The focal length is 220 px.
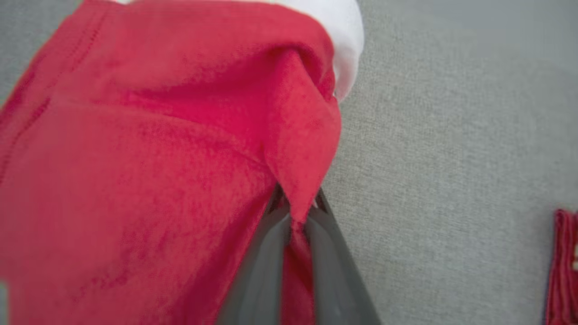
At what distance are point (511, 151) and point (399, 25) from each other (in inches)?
5.11

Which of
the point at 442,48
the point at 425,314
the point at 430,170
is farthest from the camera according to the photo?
the point at 442,48

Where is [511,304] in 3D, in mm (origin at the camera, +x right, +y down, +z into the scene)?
(137, 88, 128)

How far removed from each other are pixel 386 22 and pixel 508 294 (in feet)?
0.69

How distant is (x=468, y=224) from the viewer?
0.449 feet

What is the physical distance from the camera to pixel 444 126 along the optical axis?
6.06 inches

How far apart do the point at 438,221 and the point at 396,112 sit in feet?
0.24

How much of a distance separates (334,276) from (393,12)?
220 mm

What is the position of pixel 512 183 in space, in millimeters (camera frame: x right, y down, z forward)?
(156, 15, 149)

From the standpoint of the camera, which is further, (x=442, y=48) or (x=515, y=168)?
(x=442, y=48)

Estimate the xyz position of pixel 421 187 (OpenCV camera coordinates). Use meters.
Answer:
(0.084, 0.016, 0.139)

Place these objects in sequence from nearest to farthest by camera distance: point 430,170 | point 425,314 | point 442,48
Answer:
point 425,314, point 430,170, point 442,48

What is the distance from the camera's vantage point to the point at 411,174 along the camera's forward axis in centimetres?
14.1

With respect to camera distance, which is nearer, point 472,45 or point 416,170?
point 416,170

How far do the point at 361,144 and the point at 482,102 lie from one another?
11.1cm

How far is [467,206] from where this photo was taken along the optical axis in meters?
0.14

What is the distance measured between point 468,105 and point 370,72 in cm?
7.9

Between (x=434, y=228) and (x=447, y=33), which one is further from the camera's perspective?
(x=447, y=33)

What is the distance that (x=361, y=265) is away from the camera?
0.12 m

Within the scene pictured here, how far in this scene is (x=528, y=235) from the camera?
0.14 m

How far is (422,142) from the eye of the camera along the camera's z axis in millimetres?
148

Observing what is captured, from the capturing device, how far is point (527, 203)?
5.74 inches

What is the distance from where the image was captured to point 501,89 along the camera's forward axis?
173mm
